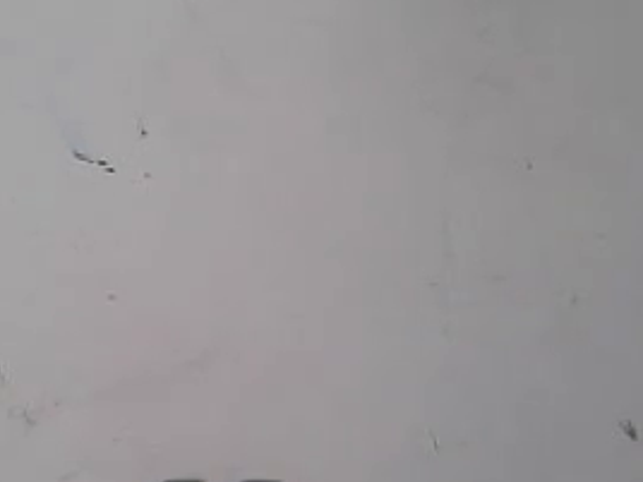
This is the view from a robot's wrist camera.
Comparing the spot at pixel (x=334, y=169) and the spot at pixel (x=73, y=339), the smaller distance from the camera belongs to the spot at pixel (x=73, y=339).
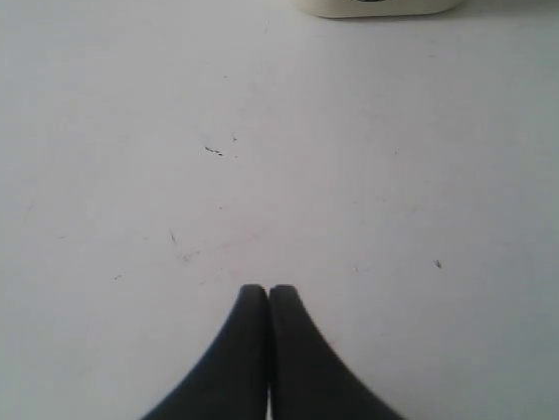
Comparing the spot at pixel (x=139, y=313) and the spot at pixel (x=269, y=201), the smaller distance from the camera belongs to the spot at pixel (x=139, y=313).
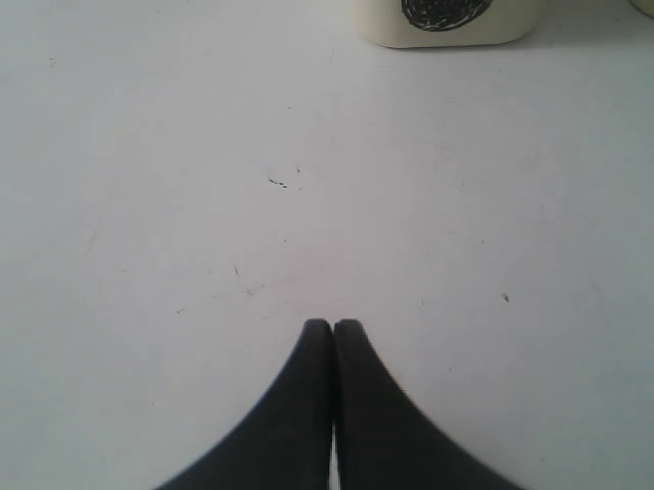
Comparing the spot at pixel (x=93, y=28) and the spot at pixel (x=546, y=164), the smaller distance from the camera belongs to the spot at pixel (x=546, y=164).
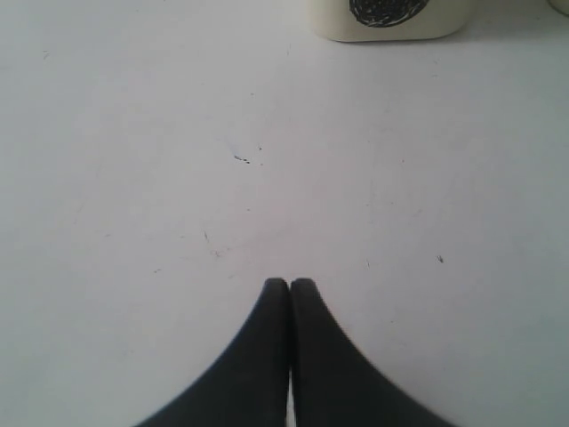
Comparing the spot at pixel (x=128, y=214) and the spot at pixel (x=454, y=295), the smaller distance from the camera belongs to the spot at pixel (x=454, y=295).
